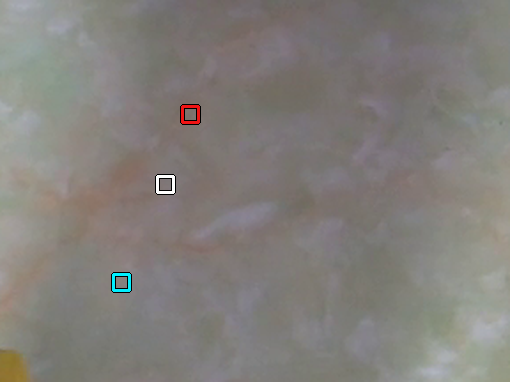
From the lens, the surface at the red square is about 24.5 centimeters away.
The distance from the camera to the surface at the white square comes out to 24.5 centimeters.
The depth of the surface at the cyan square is 24.4 centimeters.
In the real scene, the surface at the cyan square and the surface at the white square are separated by 3.5 centimeters, point to point.
